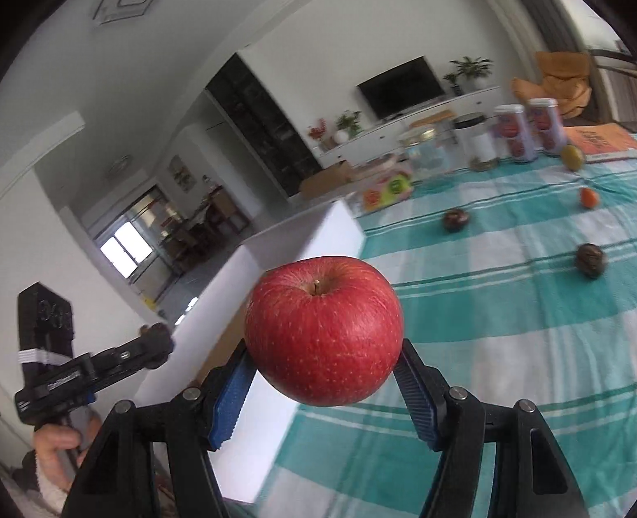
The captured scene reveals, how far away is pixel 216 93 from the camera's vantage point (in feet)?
9.544

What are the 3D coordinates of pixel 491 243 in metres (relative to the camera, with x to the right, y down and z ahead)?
(0.237, -0.026, 0.289)

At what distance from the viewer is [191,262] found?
14.807 ft

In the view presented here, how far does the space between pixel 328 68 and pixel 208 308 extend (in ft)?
9.876

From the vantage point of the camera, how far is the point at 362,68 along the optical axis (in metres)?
2.234

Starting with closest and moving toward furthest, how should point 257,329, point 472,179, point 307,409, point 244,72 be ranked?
point 257,329, point 307,409, point 472,179, point 244,72

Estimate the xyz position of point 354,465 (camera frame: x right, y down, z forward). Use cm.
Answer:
(3.3, 19.1, 17.7)

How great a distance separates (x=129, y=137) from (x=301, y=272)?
4.604 metres

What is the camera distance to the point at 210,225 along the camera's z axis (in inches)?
162.85

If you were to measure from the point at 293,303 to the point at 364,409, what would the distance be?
201 millimetres

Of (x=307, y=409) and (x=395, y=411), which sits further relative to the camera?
(x=307, y=409)

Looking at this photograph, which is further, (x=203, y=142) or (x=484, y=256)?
(x=203, y=142)

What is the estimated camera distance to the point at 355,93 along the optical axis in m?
2.477

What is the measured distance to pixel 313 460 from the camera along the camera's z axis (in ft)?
0.661

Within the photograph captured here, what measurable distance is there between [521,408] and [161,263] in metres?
5.686

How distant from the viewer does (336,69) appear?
2.350 m

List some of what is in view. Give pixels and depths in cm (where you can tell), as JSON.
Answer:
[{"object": "orange book", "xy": [603, 142]}, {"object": "clear jar", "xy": [424, 152]}, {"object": "yellow-green fruit", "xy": [572, 157]}, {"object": "colourful toy", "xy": [387, 191], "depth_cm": 54.0}, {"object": "white cup", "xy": [479, 146], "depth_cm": 41.1}, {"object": "small orange fruit", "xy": [589, 197]}]

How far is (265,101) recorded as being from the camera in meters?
2.803
